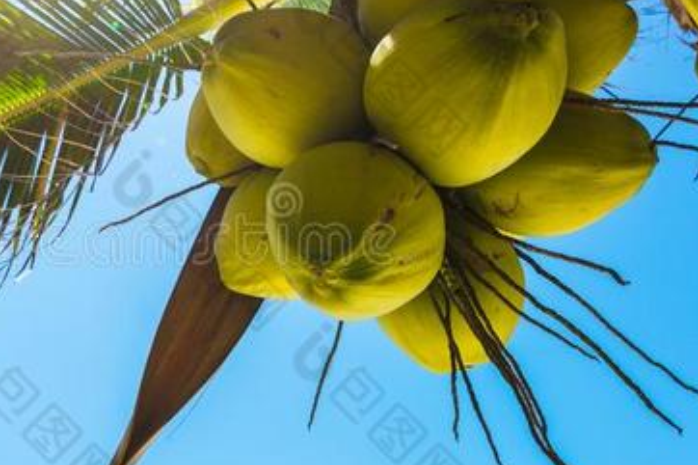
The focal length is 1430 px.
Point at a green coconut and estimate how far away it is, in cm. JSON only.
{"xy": [469, 83], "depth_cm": 142.8}
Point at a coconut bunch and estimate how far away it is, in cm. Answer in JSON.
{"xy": [419, 136], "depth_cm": 148.0}
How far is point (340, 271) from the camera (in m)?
1.477
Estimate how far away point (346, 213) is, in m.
1.447
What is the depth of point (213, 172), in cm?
175.8
